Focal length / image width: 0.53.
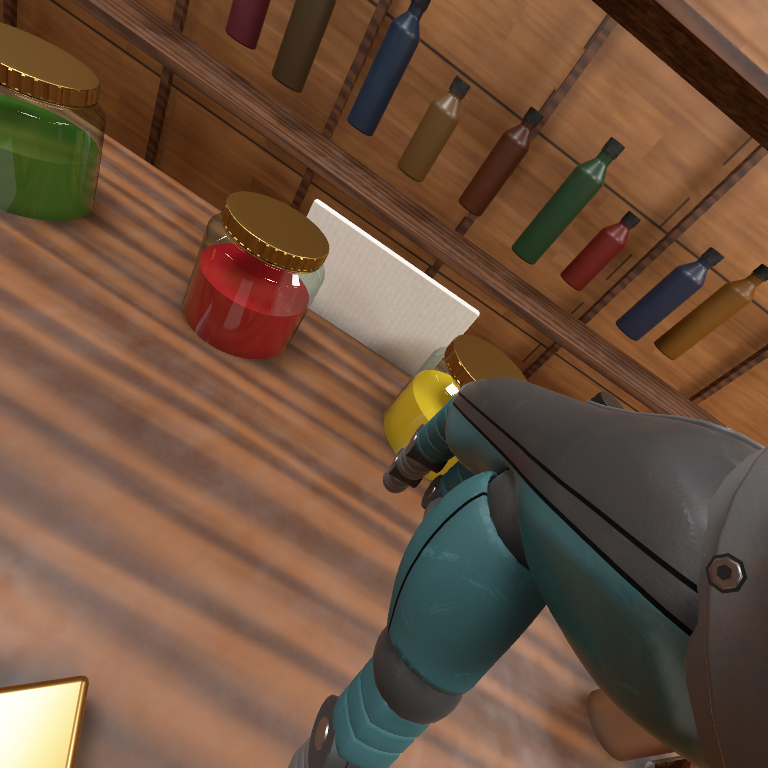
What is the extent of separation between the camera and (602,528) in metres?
0.060

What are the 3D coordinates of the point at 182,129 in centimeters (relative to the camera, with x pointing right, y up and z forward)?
(-95.6, 120.8, 199.6)

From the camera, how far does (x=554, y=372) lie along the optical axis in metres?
2.249

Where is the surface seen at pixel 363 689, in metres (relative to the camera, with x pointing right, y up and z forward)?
(-0.005, -0.074, 0.102)

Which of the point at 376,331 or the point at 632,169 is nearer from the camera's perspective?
the point at 376,331

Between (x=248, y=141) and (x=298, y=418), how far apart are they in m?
1.899

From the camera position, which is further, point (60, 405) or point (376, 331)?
point (376, 331)

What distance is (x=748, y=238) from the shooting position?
173.8cm

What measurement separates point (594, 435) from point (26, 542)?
419 mm

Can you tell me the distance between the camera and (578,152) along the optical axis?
1.707 m

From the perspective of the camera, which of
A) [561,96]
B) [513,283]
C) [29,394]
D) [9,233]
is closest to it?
[29,394]

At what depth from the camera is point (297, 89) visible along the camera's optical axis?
3.834 ft

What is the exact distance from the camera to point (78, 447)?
15.47 inches

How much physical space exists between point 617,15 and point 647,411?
1.798 m

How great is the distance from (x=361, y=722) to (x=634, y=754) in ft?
1.808

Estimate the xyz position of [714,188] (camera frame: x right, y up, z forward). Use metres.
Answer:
(1.284, 0.759, 1.633)

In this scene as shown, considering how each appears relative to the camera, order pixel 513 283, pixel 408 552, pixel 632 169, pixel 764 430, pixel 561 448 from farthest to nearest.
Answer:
pixel 764 430, pixel 632 169, pixel 513 283, pixel 408 552, pixel 561 448

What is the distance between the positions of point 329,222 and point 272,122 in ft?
2.568

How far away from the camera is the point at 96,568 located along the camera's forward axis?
1.110 feet

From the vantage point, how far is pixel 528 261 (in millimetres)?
1257

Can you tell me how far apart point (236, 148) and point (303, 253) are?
1.856m

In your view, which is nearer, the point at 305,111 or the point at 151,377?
the point at 151,377

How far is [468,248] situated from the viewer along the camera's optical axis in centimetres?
142.2
